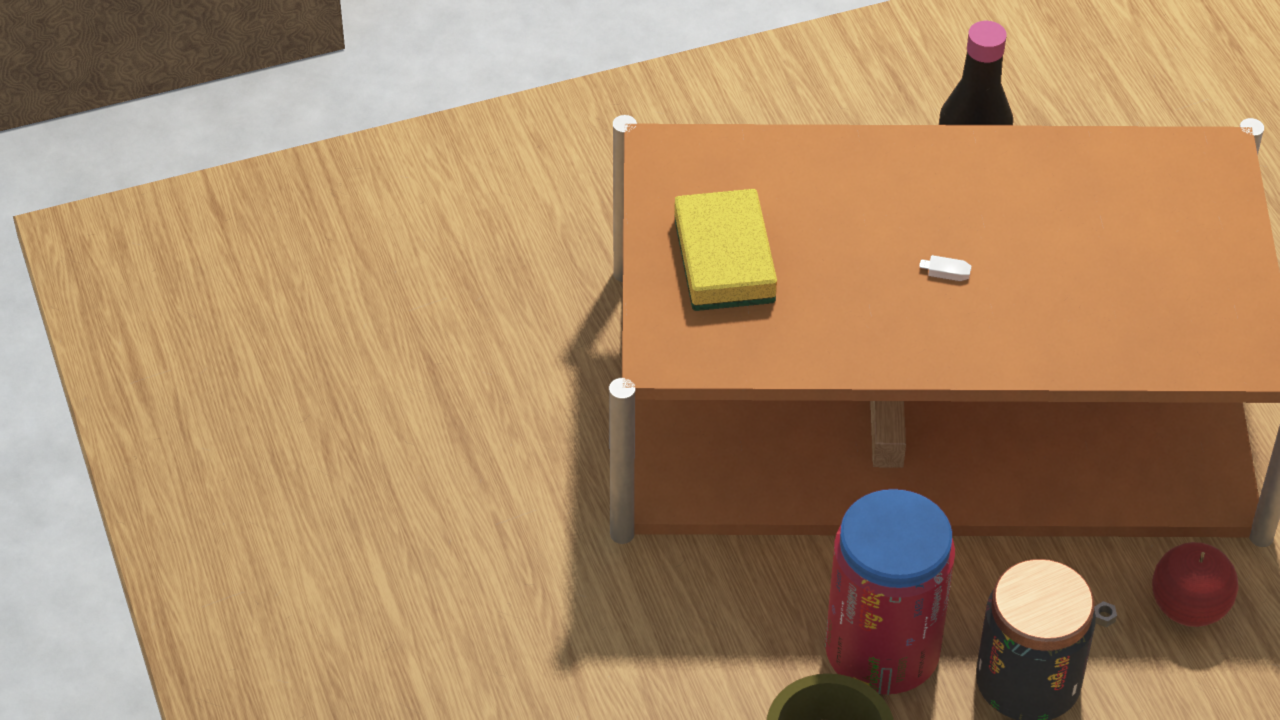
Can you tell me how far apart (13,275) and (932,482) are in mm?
1448

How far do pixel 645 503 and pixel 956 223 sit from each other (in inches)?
12.76

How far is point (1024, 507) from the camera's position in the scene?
225.0 cm

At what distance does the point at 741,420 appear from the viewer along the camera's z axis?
2.31 m

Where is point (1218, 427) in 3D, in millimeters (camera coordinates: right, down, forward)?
(461, 54, 2303)

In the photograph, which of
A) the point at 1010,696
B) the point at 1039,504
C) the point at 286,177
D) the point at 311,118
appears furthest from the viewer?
the point at 311,118

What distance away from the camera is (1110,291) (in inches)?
85.67

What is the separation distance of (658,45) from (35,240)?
4.254 ft

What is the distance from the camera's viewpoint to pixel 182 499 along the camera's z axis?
226.8 centimetres

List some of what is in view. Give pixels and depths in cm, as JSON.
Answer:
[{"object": "jar", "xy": [889, 590], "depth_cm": 205.2}, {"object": "plug", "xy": [946, 268], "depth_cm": 217.9}]

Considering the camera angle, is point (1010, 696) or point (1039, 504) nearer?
point (1010, 696)

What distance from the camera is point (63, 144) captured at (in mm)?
3475

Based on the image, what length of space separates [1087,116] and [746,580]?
59.5cm

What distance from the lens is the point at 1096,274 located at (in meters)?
2.19

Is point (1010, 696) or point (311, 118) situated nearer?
point (1010, 696)

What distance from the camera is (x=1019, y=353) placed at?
213.6 cm

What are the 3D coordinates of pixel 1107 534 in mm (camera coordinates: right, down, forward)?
(364, 136, 2246)

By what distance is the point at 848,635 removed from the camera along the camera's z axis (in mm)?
2110
